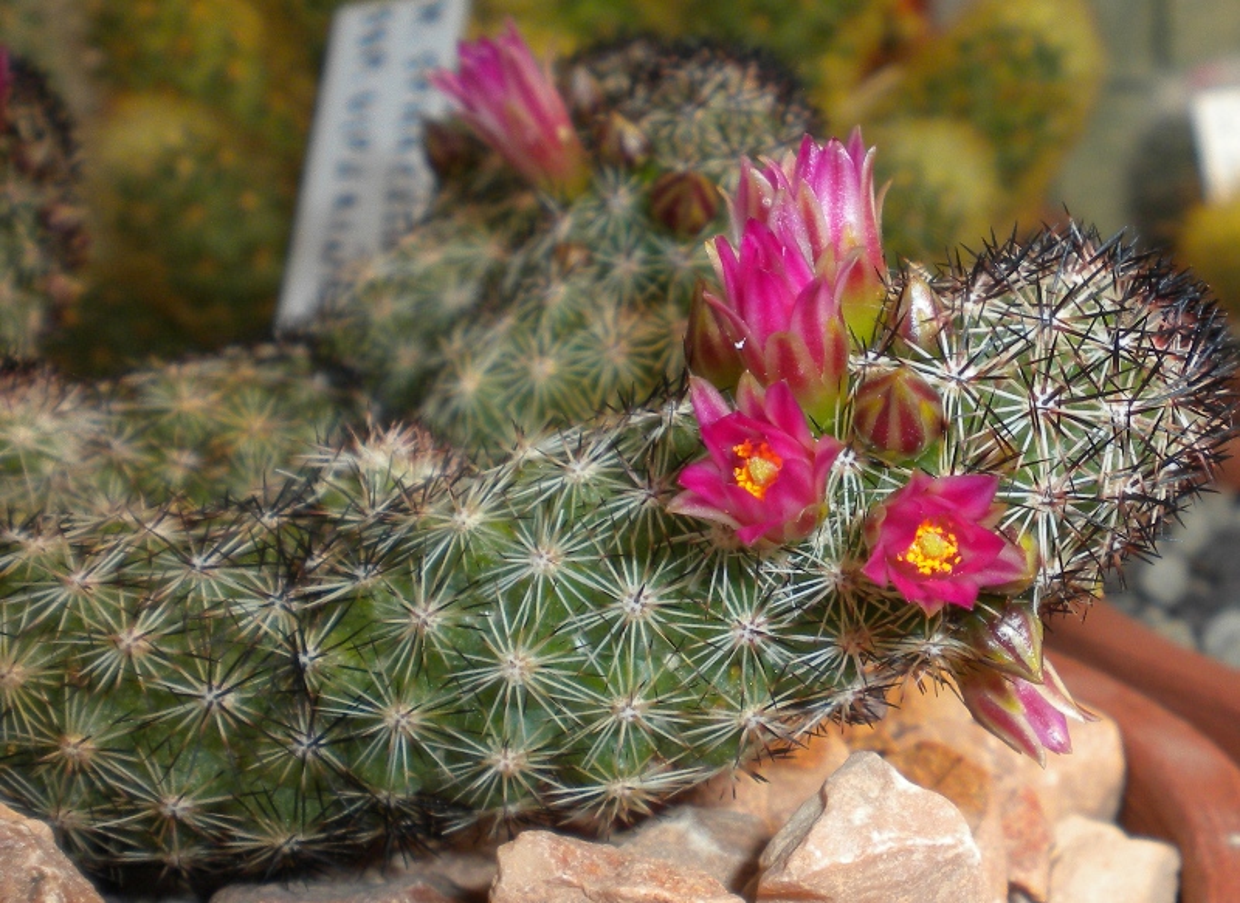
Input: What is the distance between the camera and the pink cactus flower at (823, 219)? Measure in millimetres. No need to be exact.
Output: 172 mm
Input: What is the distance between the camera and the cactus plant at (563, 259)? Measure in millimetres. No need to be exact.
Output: 224 mm
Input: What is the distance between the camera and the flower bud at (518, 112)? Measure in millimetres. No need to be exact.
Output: 222 mm
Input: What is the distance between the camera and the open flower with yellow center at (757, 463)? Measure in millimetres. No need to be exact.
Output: 162 mm
